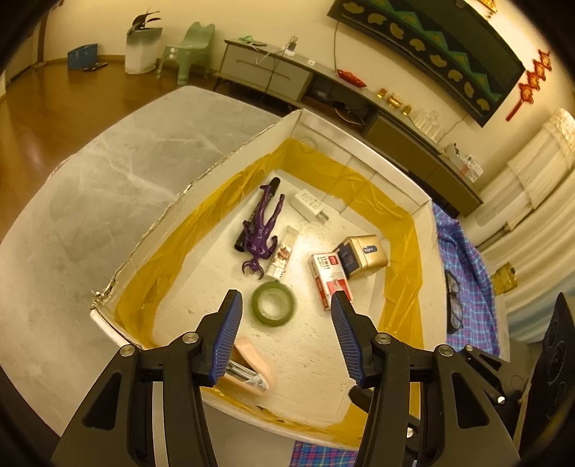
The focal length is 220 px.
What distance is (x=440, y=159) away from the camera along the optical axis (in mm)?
1209

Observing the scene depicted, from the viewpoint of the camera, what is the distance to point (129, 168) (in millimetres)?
254

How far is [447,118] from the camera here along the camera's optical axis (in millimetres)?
1196

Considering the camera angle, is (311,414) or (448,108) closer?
(311,414)

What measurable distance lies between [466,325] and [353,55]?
65.47 inches

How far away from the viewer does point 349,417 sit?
0.170 metres

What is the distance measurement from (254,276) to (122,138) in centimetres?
32.4

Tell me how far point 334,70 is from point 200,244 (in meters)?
1.645

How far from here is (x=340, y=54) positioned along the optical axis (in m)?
1.125

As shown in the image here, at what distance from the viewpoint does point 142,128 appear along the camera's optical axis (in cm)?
30.2

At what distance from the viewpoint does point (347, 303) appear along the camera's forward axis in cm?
10.2

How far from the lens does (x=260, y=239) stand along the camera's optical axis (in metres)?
0.252

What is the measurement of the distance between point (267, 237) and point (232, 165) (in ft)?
0.355

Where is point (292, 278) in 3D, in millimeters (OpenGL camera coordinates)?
(9, -47, -255)

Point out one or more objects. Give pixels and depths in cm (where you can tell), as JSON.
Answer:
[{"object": "gold tin", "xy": [363, 252], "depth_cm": 25.5}, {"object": "stapler", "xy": [251, 370], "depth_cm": 17.7}, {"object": "tape", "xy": [275, 304], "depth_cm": 23.0}, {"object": "white charger", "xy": [307, 207], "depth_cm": 29.9}, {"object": "grey desk", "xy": [90, 201]}, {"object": "clear tube", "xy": [284, 252]}]

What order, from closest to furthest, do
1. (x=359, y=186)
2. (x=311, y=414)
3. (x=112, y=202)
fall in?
(x=311, y=414)
(x=112, y=202)
(x=359, y=186)

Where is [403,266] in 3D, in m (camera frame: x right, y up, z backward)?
(0.154, -0.036, -0.258)

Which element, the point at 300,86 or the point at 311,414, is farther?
the point at 300,86
